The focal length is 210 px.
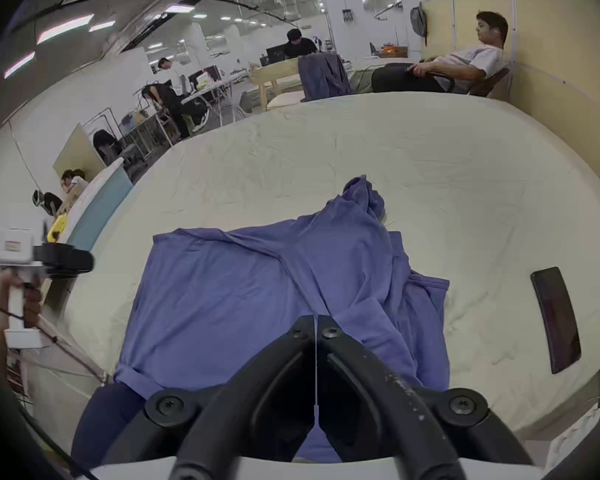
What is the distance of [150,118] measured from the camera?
8.405ft

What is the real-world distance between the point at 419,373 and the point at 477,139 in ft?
2.013

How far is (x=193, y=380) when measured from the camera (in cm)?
23.4

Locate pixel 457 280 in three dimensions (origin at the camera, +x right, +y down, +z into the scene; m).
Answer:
(0.212, 0.059, 0.228)

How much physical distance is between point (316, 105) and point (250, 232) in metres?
0.742

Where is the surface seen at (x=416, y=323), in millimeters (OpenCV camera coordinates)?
(132, 99, 206)

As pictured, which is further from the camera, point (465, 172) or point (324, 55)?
point (324, 55)

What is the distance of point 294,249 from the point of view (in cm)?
32.3

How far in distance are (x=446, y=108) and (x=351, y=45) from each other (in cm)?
610.0

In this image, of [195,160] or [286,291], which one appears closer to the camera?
[286,291]

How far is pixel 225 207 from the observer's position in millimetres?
468

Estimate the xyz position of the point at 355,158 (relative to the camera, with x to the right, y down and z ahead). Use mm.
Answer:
(130, -194, 459)

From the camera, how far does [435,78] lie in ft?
2.723

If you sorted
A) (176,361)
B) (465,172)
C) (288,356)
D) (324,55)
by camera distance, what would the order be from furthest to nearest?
(324,55) > (465,172) > (176,361) > (288,356)

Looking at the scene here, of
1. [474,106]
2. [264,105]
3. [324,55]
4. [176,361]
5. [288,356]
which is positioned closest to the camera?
[288,356]

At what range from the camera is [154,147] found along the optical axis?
3.713 m

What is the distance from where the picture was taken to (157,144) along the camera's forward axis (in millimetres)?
3831

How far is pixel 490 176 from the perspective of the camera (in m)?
0.311

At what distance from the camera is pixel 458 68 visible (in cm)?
67.3

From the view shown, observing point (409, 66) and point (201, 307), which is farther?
point (409, 66)

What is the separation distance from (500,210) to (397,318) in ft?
0.962

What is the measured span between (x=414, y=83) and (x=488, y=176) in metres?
1.080

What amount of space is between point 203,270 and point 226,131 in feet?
2.639
